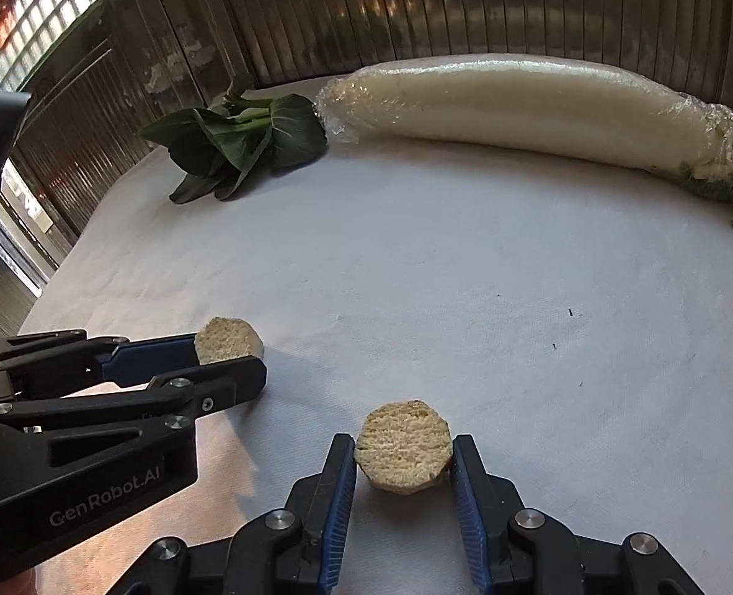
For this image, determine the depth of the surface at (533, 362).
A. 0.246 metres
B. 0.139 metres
B
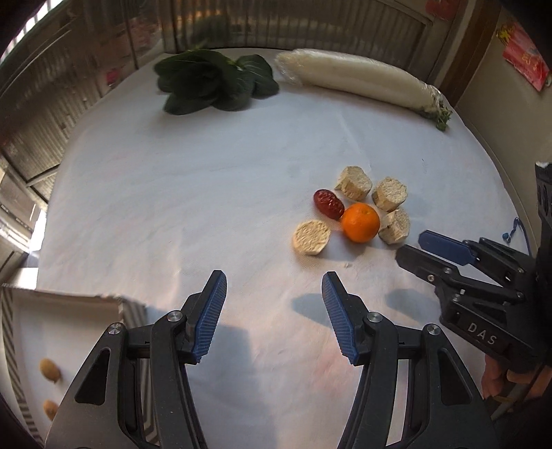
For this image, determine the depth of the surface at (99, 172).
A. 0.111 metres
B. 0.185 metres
B
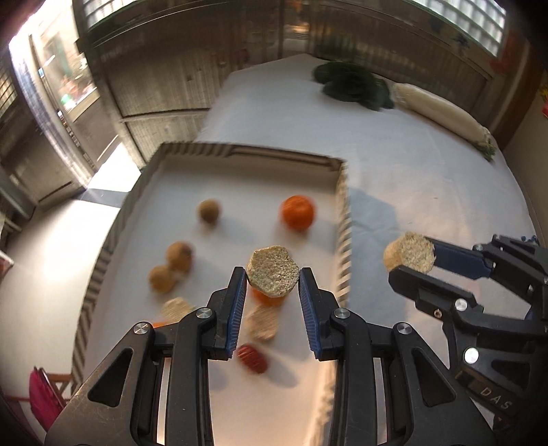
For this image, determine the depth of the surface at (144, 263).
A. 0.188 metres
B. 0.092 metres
A
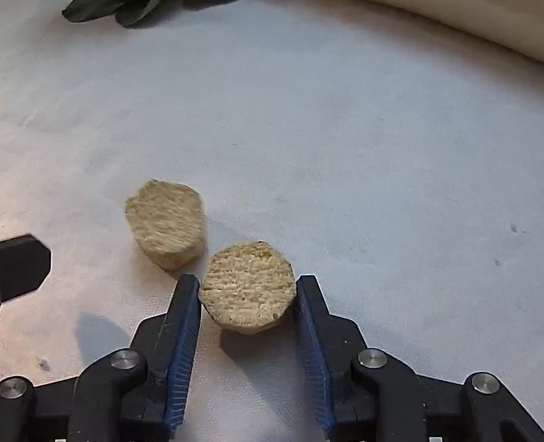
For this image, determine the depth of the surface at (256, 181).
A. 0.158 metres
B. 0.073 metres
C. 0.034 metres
A
